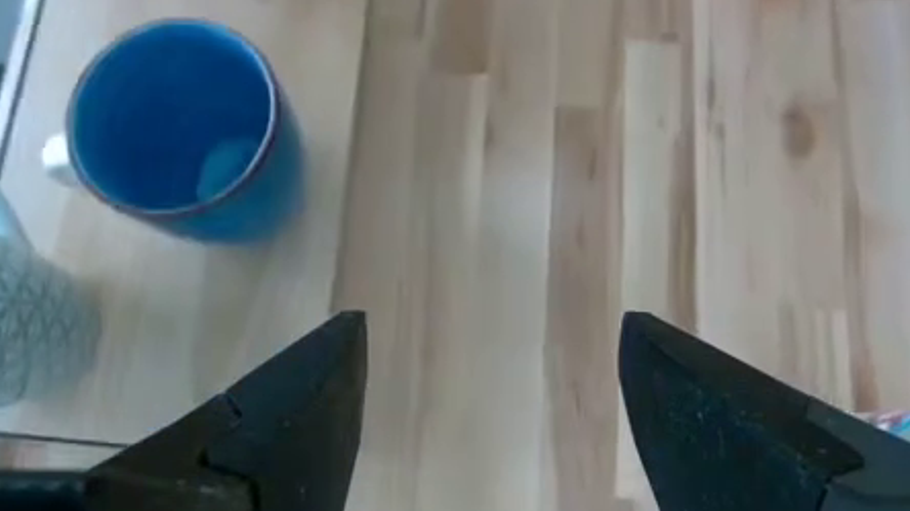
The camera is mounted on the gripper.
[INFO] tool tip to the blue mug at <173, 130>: 10.7 inches
